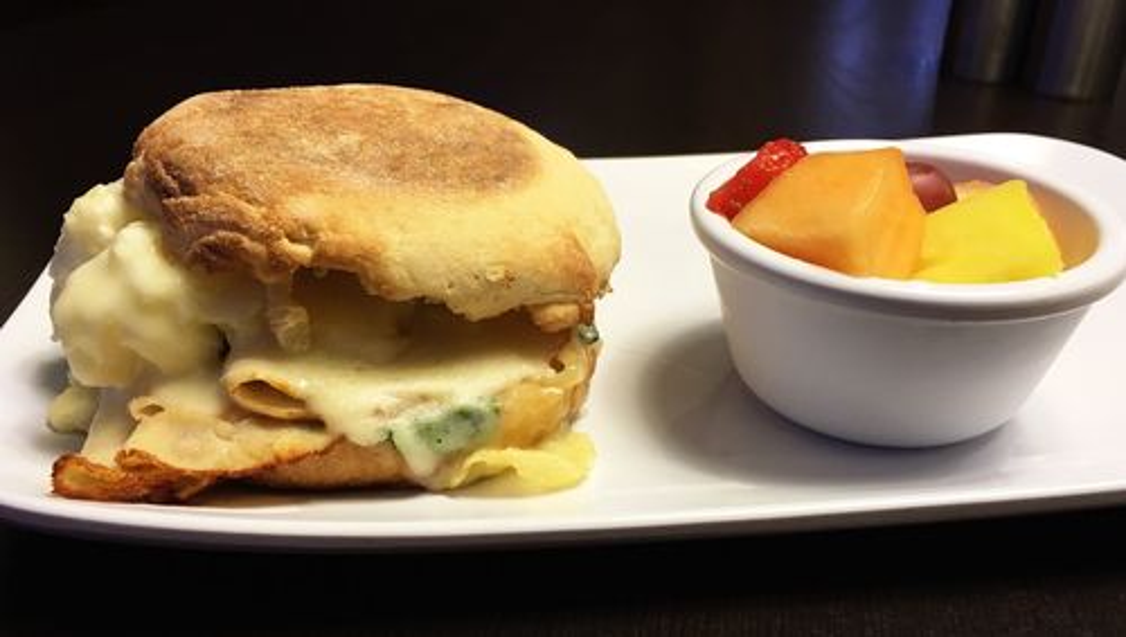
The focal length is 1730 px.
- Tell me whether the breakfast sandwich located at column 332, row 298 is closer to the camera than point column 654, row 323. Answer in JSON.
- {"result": true}
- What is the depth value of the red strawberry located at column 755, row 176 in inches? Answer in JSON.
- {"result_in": 14.3}
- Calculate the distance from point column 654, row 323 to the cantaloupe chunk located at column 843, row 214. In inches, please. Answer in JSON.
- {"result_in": 3.2}
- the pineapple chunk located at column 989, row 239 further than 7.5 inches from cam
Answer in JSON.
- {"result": true}
